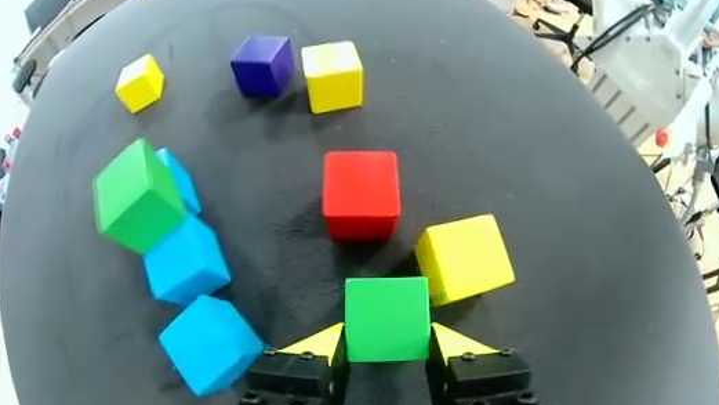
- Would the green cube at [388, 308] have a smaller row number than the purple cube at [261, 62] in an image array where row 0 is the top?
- No
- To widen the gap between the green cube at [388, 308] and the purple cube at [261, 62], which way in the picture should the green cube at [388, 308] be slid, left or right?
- Right
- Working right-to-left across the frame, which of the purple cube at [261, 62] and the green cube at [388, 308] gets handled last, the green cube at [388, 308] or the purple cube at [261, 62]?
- The purple cube
